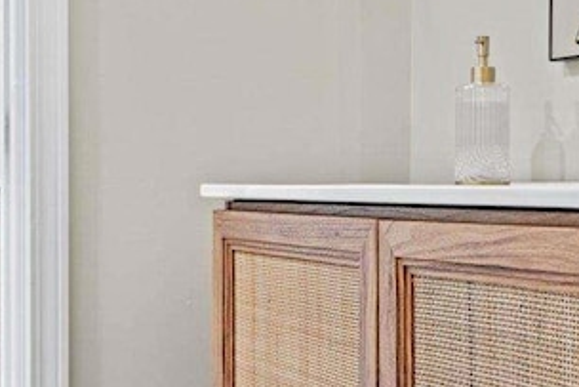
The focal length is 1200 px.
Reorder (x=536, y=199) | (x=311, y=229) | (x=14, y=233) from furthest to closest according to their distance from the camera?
(x=14, y=233), (x=311, y=229), (x=536, y=199)

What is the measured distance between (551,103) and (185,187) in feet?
2.16

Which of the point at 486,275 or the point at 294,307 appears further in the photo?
the point at 294,307

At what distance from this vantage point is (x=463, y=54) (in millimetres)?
2227

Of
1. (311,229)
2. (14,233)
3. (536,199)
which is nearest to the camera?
(536,199)

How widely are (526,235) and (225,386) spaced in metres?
0.78

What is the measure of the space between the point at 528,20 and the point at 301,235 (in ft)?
2.31

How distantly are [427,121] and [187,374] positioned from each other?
0.67 metres

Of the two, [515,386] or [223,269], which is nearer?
[515,386]

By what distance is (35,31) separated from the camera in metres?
2.03

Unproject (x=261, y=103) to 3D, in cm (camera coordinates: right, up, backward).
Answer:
(-5, 17, -224)

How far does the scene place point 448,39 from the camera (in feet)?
7.44

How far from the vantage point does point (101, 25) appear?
2.09m

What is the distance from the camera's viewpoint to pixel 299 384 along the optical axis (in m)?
1.61

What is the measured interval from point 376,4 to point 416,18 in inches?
3.3

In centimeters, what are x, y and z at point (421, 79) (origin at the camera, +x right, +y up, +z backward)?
(26, 22, -235)

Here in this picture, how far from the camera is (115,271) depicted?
2.10 metres

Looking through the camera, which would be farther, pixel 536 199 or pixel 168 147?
pixel 168 147

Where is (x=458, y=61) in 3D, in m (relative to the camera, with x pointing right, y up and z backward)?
(0.31, 0.25, -2.25)

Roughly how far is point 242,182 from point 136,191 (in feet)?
0.67

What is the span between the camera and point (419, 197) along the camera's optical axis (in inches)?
53.7

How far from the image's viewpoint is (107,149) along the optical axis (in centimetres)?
210

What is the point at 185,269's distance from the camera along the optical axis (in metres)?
2.16
